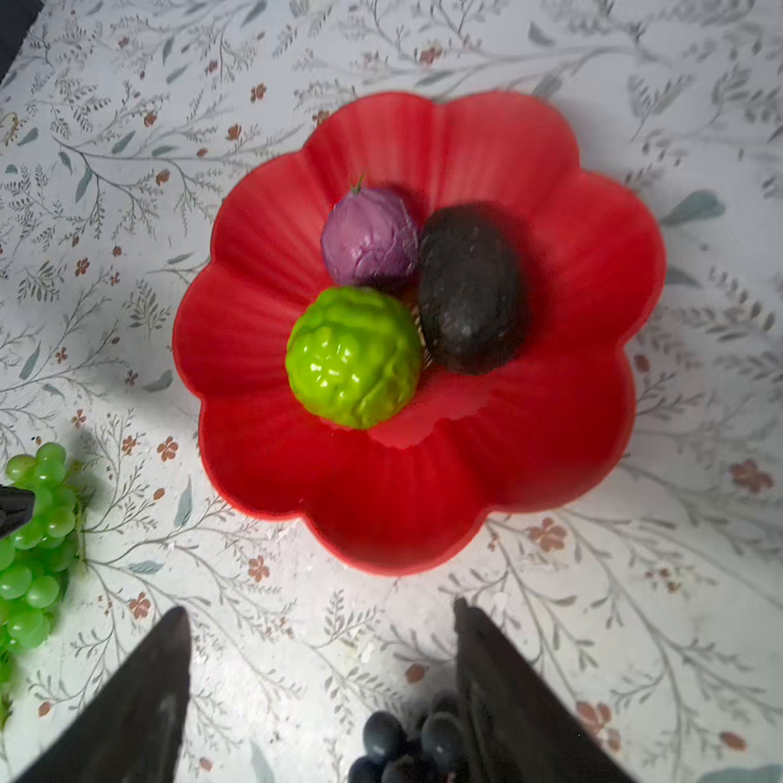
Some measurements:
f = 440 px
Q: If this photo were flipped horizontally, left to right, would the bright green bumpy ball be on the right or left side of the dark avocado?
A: Right
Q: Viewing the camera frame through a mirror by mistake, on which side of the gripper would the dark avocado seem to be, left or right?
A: Left
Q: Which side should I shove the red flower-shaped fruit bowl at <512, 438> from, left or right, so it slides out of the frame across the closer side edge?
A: Left
